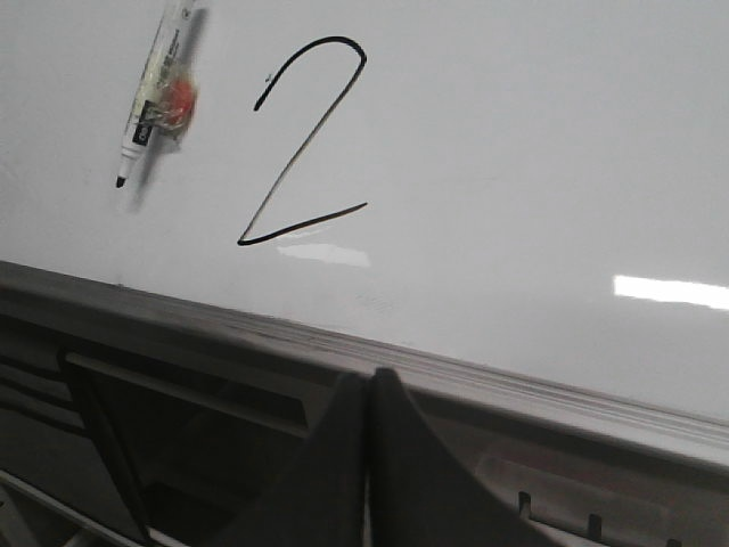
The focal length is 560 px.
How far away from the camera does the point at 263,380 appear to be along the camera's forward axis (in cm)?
33.8

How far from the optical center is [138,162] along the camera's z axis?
1.288 ft

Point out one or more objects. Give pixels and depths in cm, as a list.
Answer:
- rail (228,325): 33.4 cm

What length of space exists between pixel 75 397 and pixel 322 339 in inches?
15.17

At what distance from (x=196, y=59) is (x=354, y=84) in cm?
12.7

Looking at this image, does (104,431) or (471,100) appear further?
(104,431)

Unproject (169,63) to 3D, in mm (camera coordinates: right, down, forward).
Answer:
(-129, -128, 362)

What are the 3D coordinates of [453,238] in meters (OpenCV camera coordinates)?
(0.042, -0.011, 0.279)

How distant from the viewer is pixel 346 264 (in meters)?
0.31

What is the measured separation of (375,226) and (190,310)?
136 mm

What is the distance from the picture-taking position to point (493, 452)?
27.5 centimetres

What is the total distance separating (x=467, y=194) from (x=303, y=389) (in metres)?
0.15

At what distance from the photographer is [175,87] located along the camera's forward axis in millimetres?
367

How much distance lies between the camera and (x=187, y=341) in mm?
353

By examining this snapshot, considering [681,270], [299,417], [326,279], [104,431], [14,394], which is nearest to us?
[681,270]

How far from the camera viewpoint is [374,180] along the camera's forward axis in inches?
11.96

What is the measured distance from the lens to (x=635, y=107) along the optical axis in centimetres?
24.7

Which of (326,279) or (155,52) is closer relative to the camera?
(326,279)
